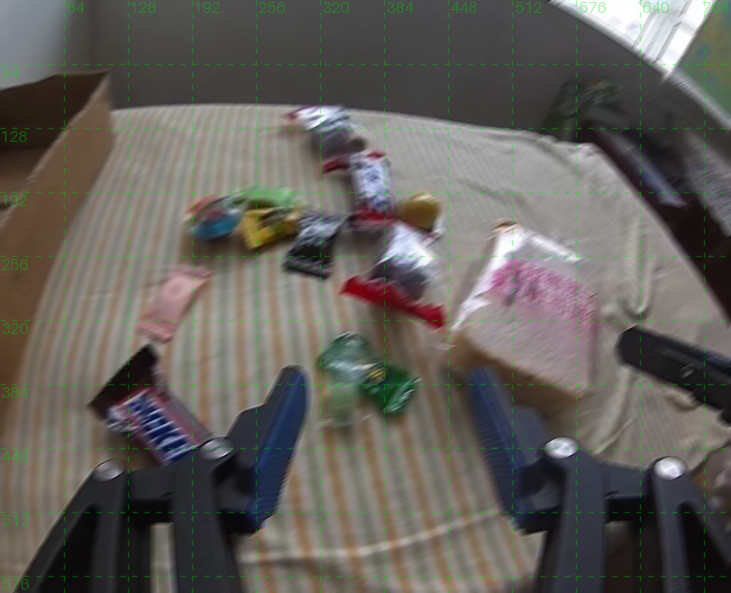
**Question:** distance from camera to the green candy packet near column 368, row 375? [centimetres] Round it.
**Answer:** 19 cm.

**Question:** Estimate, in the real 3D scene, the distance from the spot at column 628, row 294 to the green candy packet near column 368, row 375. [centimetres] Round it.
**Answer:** 26 cm.

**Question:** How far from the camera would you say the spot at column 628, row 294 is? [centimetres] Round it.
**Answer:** 29 cm.

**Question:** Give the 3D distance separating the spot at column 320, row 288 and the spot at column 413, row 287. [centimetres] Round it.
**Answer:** 6 cm.

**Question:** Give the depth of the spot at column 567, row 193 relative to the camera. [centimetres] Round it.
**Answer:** 37 cm.

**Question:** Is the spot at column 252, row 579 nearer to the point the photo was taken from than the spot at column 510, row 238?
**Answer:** Yes.

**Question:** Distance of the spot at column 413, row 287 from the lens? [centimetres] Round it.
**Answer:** 20 cm.

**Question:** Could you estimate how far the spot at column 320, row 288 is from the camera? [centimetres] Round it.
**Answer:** 22 cm.

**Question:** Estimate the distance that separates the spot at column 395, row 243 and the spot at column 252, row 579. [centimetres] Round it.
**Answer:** 18 cm.

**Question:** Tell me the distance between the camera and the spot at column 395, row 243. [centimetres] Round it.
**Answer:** 21 cm.

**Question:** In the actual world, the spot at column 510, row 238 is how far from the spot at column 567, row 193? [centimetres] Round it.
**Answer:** 21 cm.

